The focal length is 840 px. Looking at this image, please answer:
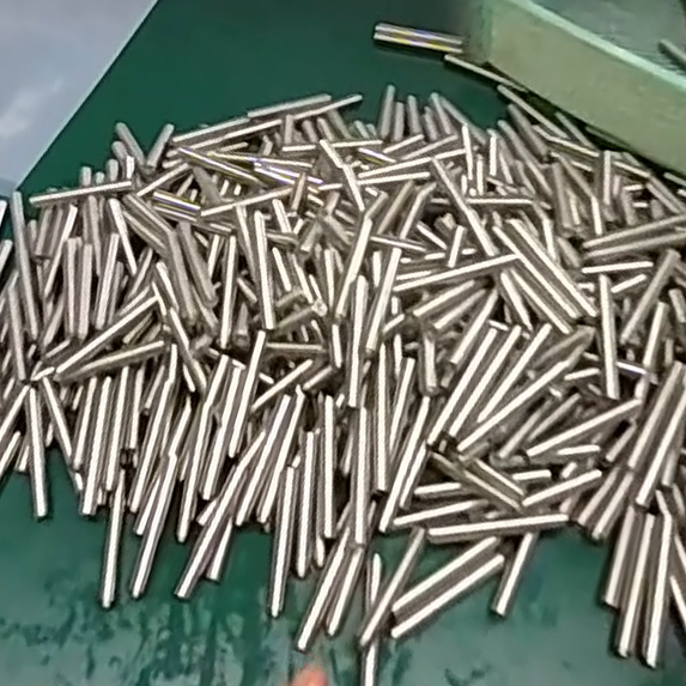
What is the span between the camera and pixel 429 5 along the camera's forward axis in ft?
2.375

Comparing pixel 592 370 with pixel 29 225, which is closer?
pixel 592 370

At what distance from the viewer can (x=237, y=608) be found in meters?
0.361

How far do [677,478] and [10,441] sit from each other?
0.298m

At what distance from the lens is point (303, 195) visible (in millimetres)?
434

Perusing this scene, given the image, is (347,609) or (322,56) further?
(322,56)

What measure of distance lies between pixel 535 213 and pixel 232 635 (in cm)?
24.6

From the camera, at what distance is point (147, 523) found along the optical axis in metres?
0.369

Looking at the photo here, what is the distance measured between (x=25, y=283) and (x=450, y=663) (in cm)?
26.8

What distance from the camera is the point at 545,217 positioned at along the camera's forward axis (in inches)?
16.82

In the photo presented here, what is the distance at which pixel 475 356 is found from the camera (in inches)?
15.33

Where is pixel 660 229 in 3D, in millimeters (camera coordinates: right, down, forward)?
(153, -58, 431)

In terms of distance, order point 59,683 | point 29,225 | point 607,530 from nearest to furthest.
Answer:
point 59,683 → point 607,530 → point 29,225

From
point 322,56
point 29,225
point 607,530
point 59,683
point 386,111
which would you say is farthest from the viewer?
point 322,56

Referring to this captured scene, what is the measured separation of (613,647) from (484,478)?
0.256 feet

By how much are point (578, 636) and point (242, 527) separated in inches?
5.60

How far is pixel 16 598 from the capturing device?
1.162 feet

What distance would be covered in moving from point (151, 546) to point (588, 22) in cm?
43.7

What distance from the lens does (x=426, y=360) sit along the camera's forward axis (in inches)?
15.08

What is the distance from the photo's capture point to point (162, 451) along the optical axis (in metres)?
0.381

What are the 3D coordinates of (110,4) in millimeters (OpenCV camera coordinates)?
(-183, -269, 618)

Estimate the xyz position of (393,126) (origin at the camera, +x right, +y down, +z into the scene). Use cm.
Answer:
(3.0, -13.2, 50.3)
